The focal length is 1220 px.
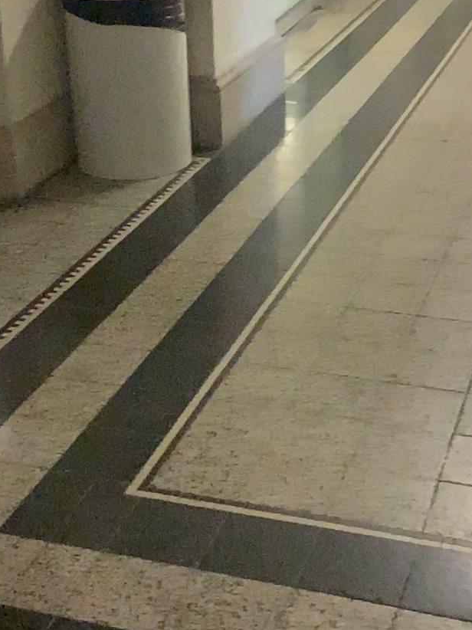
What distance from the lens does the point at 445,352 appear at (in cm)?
320

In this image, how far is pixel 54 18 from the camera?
440 centimetres

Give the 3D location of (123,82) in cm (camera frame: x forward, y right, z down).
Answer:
(437, -40, -84)

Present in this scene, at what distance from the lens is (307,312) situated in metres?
3.44

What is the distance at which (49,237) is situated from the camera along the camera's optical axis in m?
4.02

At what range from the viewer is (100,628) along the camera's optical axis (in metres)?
2.26

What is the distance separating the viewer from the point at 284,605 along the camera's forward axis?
2.30m

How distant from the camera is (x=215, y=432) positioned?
9.40 ft

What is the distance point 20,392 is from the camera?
121 inches

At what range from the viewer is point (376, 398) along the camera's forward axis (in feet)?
9.81

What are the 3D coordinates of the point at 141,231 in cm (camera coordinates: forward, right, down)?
(405, -32, -28)
